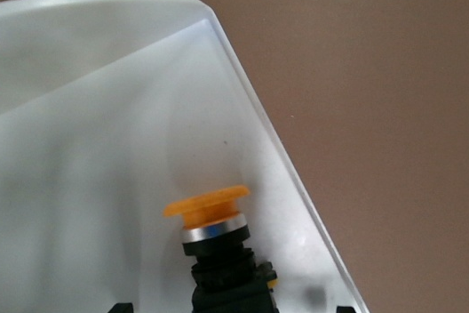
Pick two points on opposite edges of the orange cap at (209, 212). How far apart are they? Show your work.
Physical size ≈ 1.2 cm
Endpoints: (204, 194), (212, 223)
Size in the image = √((212 − 204)² + (223 − 194)²) = 30 px
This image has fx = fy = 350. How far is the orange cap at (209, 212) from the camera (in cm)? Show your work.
Depth = focal length × physical size / size in the image = 350 × 1.2 / 30 = 14.0 cm
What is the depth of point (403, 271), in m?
0.377
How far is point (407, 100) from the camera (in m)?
0.388
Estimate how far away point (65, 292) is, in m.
0.170
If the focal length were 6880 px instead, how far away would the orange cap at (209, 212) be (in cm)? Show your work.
Depth = focal length × physical size / size in the image = 6880 × 1.2 / 30 = 275.2 cm
